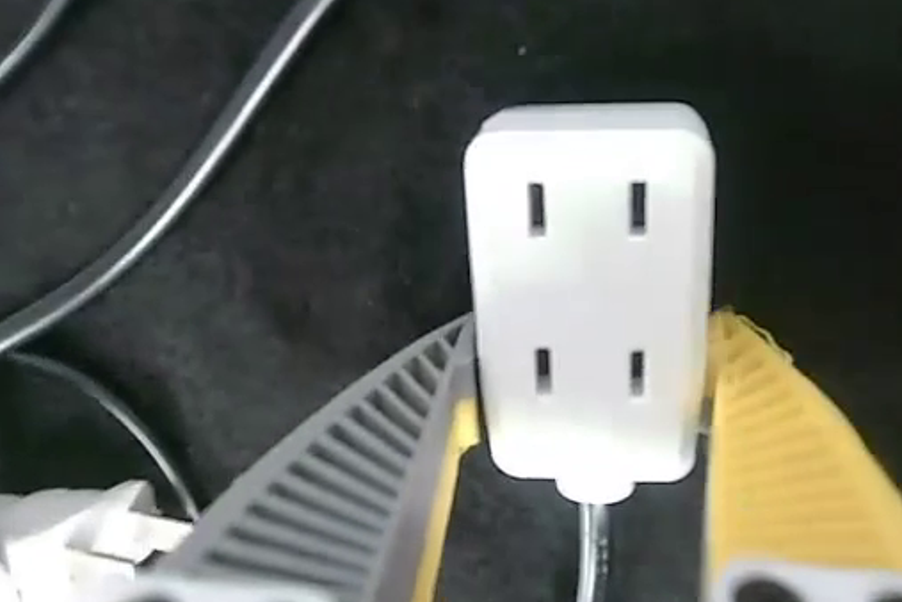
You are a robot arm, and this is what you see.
width (the white outlet block seen at (x=593, y=280)) ... 3.1 cm
the white outlet block seen at (x=593, y=280) depth value ... 10.4 cm
